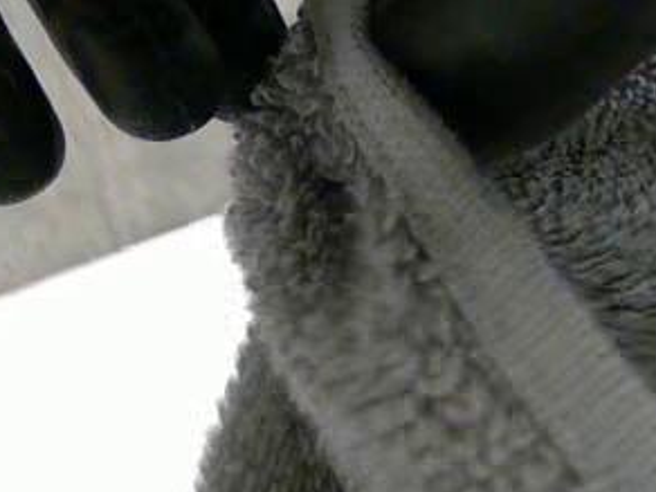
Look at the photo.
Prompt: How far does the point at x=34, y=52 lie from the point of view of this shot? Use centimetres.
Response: Maybe 59.2 centimetres.

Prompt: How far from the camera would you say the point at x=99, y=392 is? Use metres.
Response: 0.476 metres or so.

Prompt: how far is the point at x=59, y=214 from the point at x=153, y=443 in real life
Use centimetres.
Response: 26.0 centimetres or so.

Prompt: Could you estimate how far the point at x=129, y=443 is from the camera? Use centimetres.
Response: The depth is 42.8 centimetres.

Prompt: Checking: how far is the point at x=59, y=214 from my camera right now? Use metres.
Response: 0.628 metres from the camera.

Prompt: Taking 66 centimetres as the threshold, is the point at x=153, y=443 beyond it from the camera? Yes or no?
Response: no

